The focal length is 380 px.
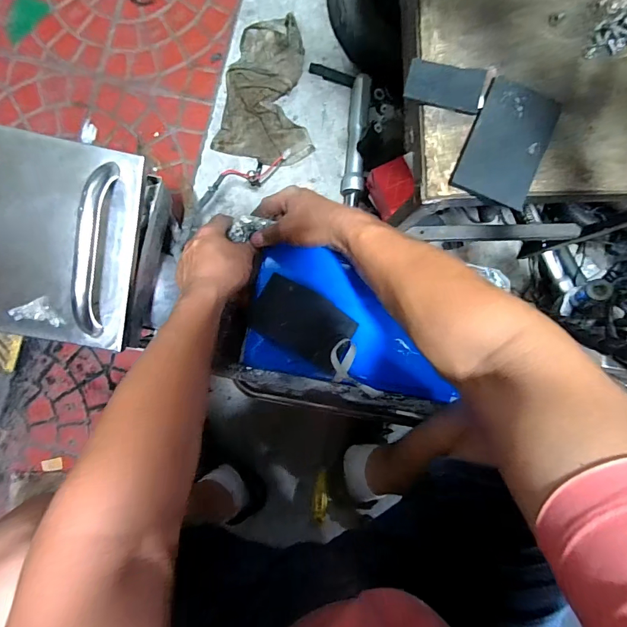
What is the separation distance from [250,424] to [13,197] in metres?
0.557

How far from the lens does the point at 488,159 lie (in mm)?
417

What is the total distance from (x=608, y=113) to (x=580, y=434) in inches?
16.54

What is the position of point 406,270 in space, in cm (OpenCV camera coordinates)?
(8.2, -3.7, 33.5)

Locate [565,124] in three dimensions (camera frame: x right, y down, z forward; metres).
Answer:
(0.278, -0.209, 0.431)

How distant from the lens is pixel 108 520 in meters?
0.211

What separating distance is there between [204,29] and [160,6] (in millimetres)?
108

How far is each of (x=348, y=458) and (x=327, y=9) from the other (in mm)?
890

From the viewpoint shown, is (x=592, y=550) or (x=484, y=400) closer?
(x=592, y=550)

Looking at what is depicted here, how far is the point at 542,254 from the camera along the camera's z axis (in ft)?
2.574

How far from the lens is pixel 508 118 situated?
1.366 ft

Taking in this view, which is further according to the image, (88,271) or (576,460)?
(88,271)

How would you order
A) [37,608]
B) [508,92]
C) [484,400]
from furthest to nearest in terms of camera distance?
[508,92]
[484,400]
[37,608]

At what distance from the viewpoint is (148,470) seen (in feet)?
0.793

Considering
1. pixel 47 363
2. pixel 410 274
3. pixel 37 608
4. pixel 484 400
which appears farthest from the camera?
pixel 47 363

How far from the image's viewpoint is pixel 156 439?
0.835 ft

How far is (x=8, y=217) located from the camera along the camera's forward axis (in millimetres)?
351

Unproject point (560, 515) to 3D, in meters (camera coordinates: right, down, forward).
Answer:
(0.119, 0.098, 0.182)

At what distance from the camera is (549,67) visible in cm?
43.2

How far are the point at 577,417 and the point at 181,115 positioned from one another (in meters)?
0.837

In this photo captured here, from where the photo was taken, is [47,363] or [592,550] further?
[47,363]

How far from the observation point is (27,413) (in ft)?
2.391

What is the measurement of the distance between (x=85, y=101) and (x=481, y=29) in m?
0.754
